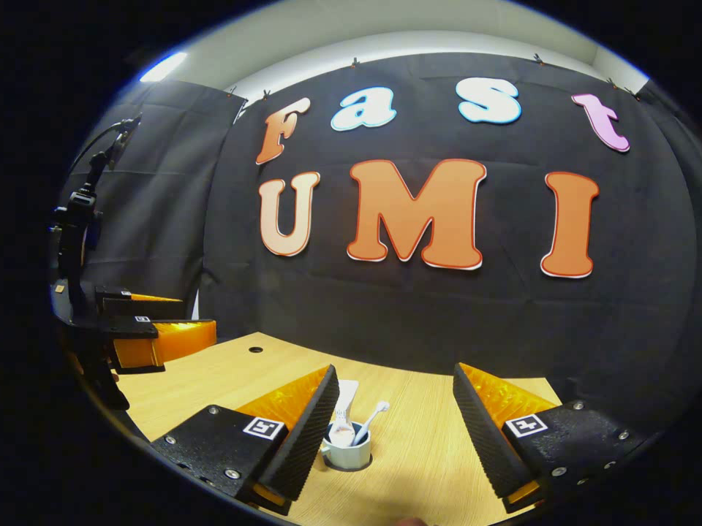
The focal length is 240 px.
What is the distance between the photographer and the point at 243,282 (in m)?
0.919

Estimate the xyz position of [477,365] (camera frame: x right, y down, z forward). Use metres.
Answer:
(0.347, 0.333, 0.535)

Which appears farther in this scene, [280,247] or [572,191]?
[280,247]

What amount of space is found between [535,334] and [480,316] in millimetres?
173

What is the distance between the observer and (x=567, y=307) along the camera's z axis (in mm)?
391

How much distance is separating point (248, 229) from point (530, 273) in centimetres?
97.7

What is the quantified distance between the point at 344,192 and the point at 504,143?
19.55 inches

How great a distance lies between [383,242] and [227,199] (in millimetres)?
806

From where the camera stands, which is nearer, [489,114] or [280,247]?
[489,114]

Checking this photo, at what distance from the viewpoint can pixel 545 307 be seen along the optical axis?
1.396 feet

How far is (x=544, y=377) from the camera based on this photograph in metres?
0.425

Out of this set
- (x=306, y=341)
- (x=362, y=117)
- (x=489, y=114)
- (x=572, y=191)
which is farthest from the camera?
(x=306, y=341)

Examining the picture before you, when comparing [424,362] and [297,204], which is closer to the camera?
[424,362]

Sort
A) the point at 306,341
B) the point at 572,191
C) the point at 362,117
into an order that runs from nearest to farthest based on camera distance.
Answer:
the point at 572,191
the point at 362,117
the point at 306,341

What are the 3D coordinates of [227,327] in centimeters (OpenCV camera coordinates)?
(-56.0, 31.0, 90.2)

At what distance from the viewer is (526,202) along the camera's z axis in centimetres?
43.4

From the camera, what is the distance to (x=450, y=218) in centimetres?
53.0

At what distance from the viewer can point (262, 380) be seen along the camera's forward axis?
588mm

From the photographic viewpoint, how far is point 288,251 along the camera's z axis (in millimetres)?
820

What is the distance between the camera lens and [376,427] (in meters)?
0.386

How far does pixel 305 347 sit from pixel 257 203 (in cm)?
66.5

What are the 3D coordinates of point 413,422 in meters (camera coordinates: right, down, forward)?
(0.118, 0.397, 0.390)

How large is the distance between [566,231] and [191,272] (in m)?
1.436
